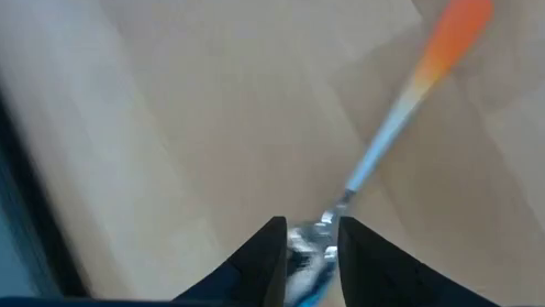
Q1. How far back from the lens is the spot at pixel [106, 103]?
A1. 21.4 cm.

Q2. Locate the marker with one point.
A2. Not in the image.

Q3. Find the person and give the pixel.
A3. Not in the image.

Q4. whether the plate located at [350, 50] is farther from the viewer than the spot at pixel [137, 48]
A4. Plate not found.

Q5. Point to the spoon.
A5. [390, 138]

